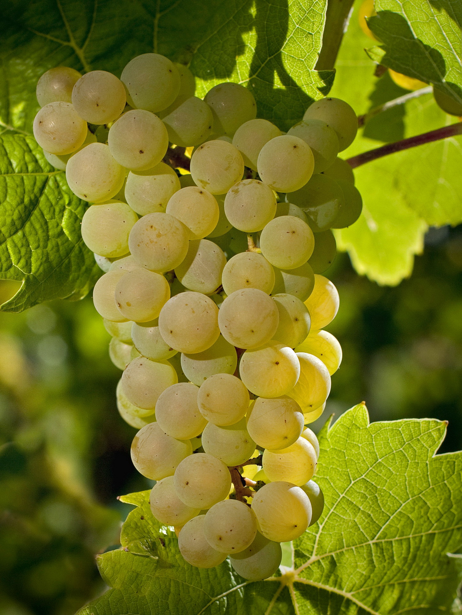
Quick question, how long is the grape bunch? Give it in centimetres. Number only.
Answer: 14.4
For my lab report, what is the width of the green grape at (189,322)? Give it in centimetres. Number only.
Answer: 1.6
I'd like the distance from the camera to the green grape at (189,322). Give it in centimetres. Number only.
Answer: 20.9
